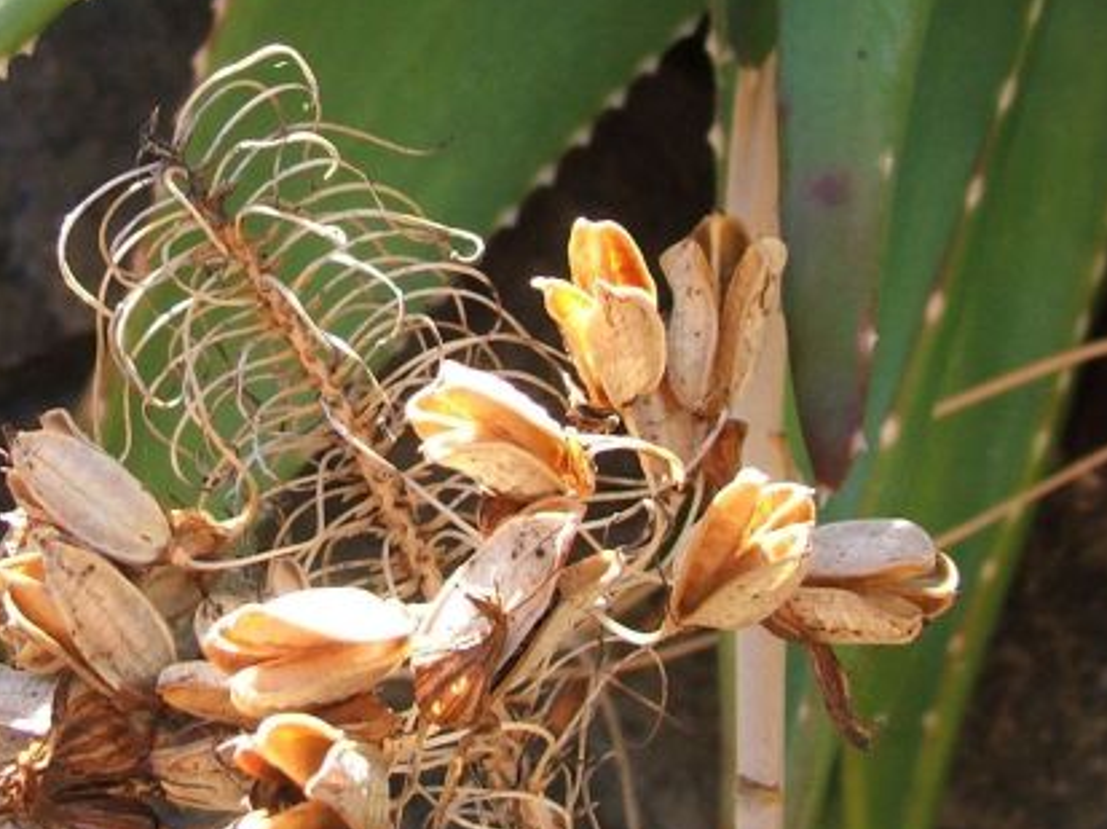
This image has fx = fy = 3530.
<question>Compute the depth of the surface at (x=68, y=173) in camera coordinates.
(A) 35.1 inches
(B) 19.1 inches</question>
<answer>A</answer>
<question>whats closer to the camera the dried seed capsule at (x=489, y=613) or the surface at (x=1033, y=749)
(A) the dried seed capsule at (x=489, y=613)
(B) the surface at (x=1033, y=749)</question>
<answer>A</answer>
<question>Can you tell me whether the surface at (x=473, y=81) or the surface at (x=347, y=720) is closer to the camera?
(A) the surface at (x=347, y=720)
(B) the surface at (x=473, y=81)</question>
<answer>A</answer>
